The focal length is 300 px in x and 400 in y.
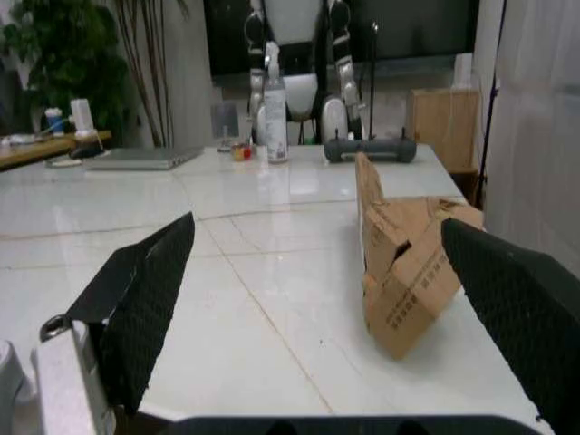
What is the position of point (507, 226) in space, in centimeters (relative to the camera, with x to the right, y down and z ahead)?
(114.8, 1.8, 152.9)

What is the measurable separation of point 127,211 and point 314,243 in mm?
371

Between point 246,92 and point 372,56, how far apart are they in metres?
1.090

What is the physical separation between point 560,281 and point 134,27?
2979mm

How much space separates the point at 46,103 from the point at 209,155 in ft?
8.011

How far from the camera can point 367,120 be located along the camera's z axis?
2.243 meters

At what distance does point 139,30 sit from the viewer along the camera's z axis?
2532 mm

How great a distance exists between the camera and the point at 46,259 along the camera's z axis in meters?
0.409

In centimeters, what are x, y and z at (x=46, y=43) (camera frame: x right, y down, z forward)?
(-194.8, -107.3, 233.1)

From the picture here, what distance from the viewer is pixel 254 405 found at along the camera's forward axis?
208 mm

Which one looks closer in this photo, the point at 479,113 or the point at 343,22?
the point at 343,22

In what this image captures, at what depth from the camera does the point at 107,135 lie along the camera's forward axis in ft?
6.117

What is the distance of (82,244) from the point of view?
0.442 meters

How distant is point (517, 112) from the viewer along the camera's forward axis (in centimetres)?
143.8

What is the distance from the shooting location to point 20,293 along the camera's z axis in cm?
34.5

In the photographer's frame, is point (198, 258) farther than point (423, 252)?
Yes

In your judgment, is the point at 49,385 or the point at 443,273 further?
the point at 443,273

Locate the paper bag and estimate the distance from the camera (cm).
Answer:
(408, 263), 21.1 cm
